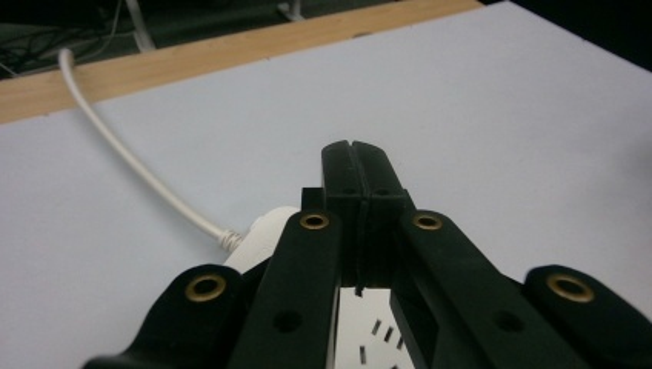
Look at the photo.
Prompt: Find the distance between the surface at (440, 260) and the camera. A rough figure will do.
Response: 6 cm

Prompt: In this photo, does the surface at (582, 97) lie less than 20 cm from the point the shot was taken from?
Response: no

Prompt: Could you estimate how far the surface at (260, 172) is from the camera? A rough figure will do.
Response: 26 cm

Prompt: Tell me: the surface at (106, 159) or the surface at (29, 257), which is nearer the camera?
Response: the surface at (29, 257)

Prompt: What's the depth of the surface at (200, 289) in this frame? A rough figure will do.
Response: 6 cm

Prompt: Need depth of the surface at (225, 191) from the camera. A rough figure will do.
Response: 24 cm

